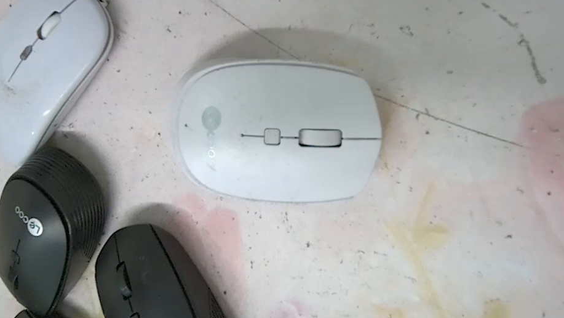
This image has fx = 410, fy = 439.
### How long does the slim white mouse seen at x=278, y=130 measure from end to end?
8.7 centimetres

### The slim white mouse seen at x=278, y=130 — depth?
16.7 centimetres

